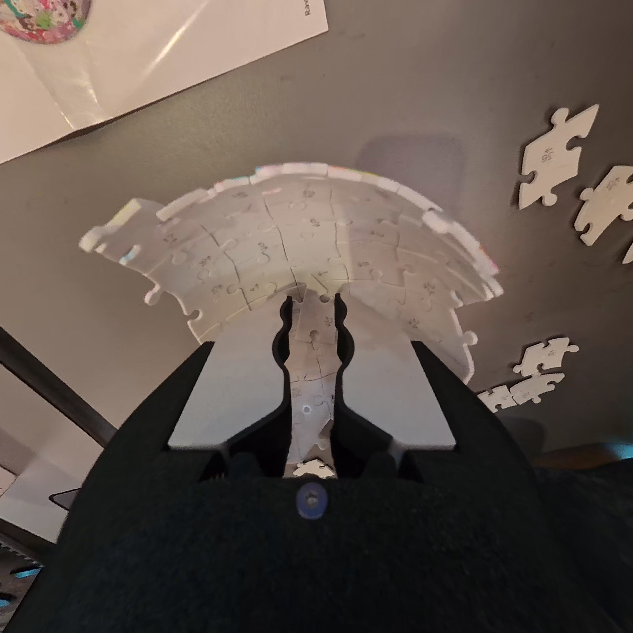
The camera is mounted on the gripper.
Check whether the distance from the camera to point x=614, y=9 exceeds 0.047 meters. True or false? true
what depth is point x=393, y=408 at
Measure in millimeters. 71
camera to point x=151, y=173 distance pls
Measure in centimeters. 11.7
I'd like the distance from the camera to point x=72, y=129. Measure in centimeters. 10.7
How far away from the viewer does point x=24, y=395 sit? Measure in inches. 7.0
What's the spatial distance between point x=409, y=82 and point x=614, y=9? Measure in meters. 0.077
